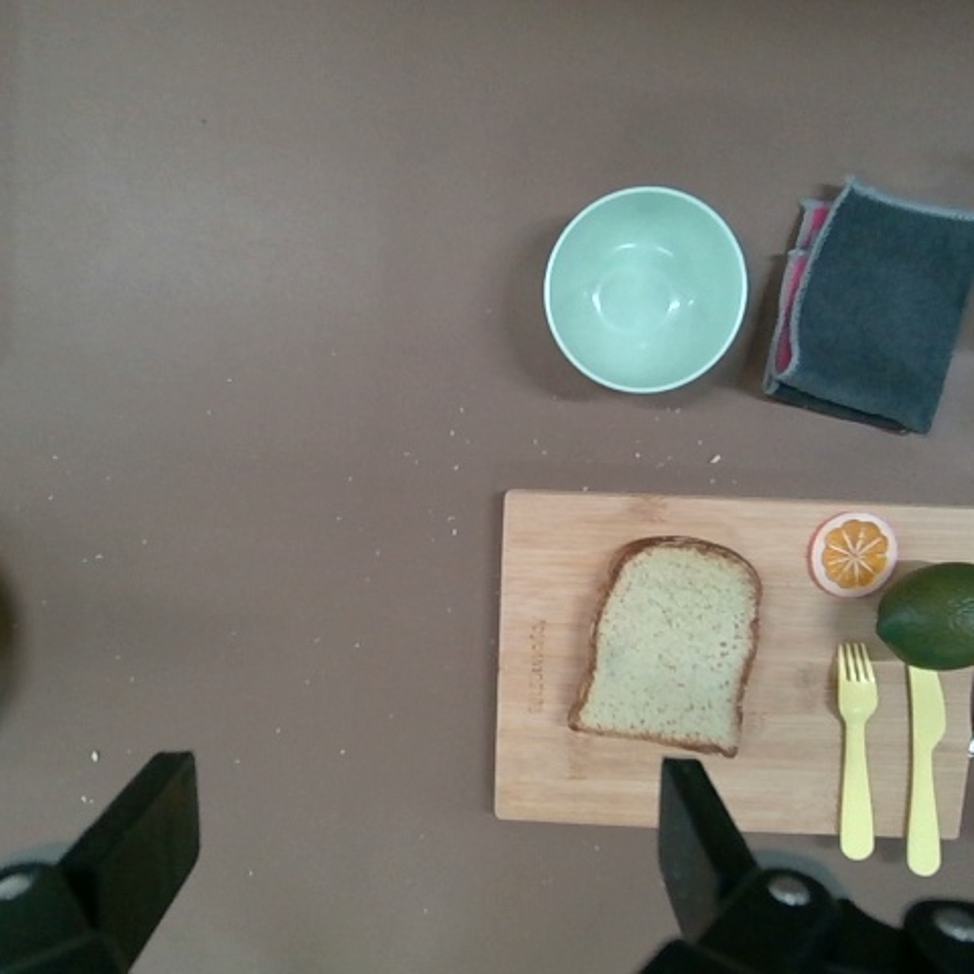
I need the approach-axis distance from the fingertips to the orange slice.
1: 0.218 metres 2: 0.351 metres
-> 2
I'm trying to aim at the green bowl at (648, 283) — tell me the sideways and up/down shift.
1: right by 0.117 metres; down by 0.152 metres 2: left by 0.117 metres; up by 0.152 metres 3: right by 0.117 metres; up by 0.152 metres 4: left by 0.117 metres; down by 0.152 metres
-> 3
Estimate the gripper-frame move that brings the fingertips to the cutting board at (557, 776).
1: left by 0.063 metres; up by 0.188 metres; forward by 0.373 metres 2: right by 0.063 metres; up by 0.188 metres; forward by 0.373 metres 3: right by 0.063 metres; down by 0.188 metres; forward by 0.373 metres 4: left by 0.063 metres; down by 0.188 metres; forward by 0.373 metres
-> 3
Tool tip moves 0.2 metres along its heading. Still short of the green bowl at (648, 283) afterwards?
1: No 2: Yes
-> 2
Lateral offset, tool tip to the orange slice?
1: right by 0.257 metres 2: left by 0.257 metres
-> 1
